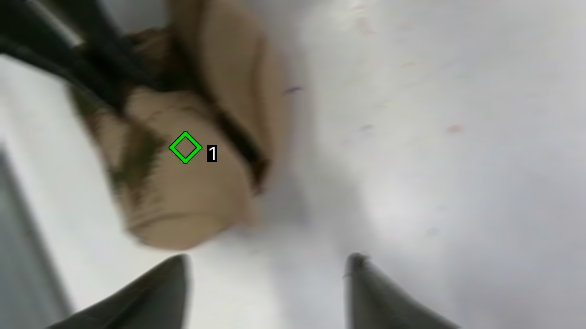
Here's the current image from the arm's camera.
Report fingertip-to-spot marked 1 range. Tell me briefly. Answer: 4.7 centimeters away.
